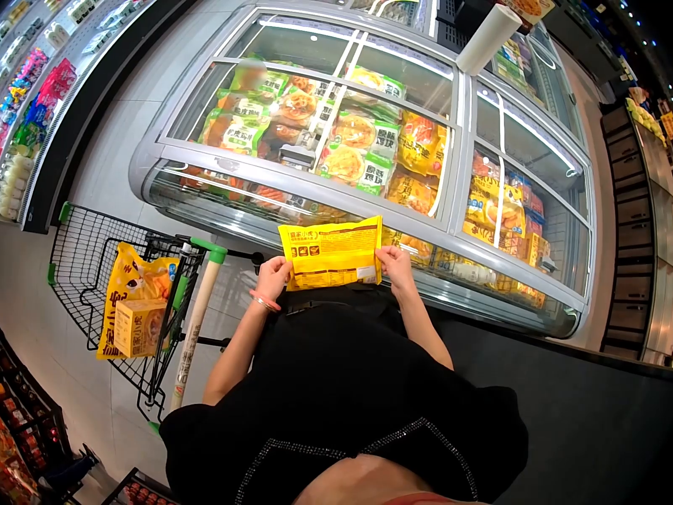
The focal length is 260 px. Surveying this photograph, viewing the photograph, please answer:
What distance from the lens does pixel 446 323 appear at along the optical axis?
40.91 inches

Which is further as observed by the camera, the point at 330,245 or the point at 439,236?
the point at 439,236

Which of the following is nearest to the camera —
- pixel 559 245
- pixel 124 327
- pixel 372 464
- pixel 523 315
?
pixel 372 464

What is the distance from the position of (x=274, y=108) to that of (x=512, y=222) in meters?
2.915

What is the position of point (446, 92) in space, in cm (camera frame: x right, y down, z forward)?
(44.3, -62.2, 80.6)

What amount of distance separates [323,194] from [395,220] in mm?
172

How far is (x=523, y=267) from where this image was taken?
1.965ft

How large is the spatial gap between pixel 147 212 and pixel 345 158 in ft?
4.325

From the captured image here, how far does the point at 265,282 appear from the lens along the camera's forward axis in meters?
0.475

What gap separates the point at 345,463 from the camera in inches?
5.90

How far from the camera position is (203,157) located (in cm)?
51.8

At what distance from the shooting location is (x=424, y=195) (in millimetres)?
1017

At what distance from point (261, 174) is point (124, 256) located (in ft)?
1.365

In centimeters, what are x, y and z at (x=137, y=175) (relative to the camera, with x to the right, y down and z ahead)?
(-55.4, -21.9, 54.2)

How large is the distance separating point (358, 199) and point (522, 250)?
0.953 meters

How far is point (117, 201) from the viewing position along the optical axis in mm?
1300

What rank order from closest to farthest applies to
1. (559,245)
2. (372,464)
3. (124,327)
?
(372,464)
(124,327)
(559,245)

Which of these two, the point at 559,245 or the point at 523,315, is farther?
the point at 559,245

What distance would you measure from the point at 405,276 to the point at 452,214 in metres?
0.229

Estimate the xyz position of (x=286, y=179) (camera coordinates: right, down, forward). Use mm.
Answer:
(-108, -159, 543)

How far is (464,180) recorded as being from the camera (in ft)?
1.974

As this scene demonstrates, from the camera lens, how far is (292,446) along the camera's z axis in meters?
0.160
